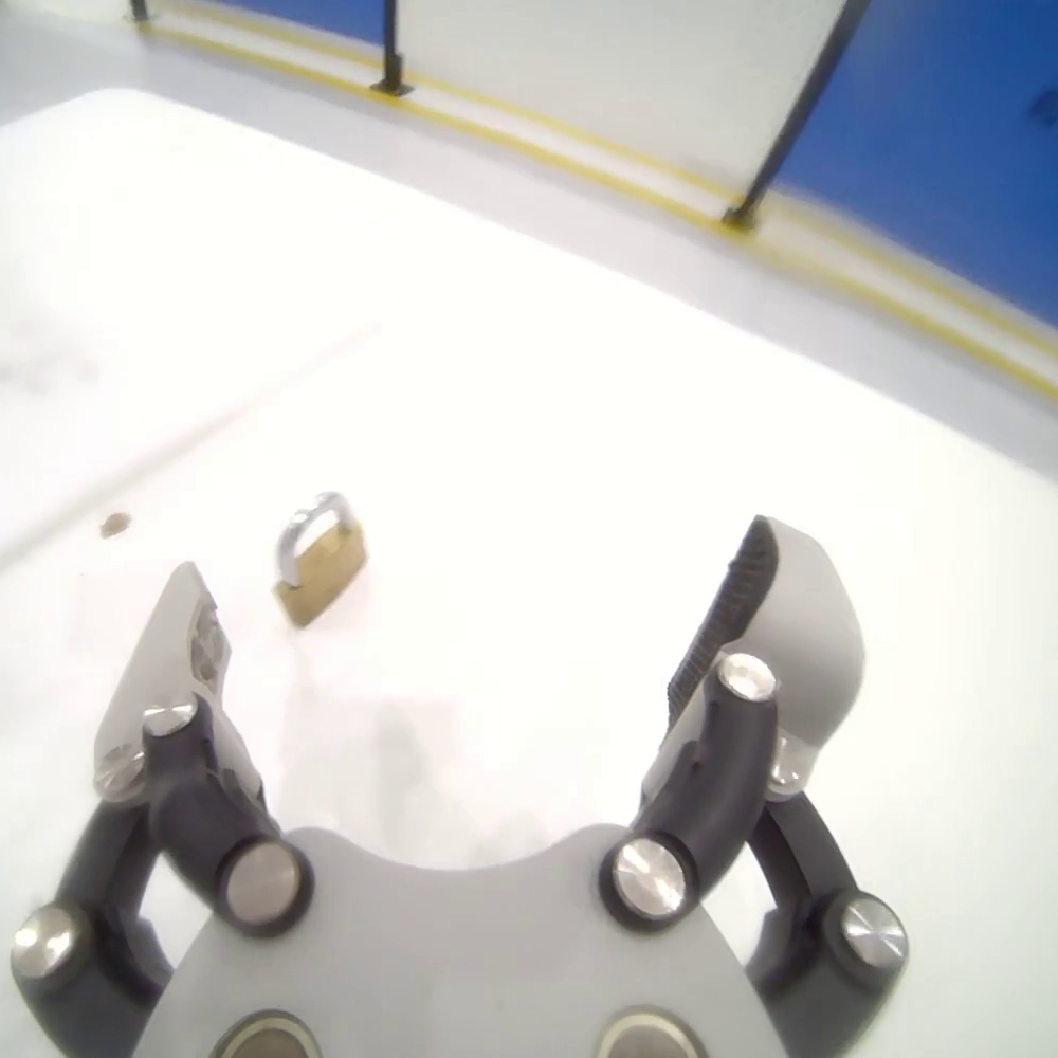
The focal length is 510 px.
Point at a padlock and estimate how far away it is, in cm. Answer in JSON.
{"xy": [326, 568], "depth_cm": 22.0}
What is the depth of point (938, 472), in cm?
31.4
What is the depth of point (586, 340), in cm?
34.0
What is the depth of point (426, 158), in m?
1.71
